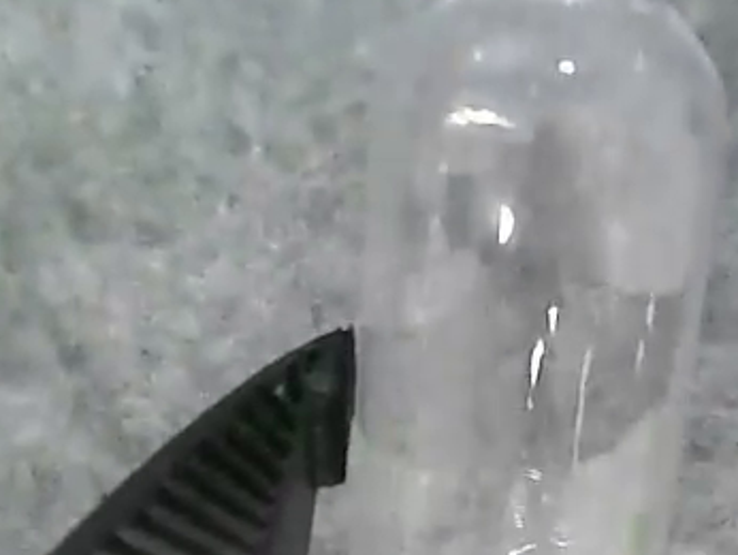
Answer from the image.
> which one closer to camera, the point at <79, 370> or the point at <643, 148>?
The point at <643, 148>
> The point at <515, 171>: more than 9cm from the lens or not?
Yes
> Depth reading at the point at <416, 216>? Roughly is fine.
13cm
